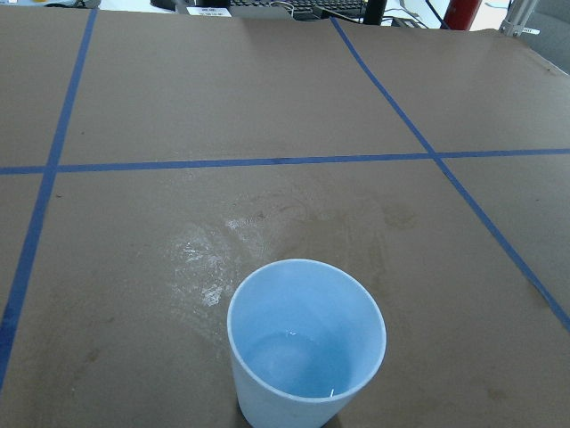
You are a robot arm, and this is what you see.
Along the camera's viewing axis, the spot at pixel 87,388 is 24 centimetres out.
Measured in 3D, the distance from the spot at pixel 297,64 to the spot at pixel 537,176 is 35 centimetres.
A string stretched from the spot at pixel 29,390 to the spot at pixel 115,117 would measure 29 centimetres.
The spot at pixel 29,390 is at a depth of 24 centimetres.
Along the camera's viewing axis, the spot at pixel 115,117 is 44 centimetres out.
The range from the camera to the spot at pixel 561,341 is 31 centimetres.
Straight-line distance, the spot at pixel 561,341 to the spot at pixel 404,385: 14 centimetres.
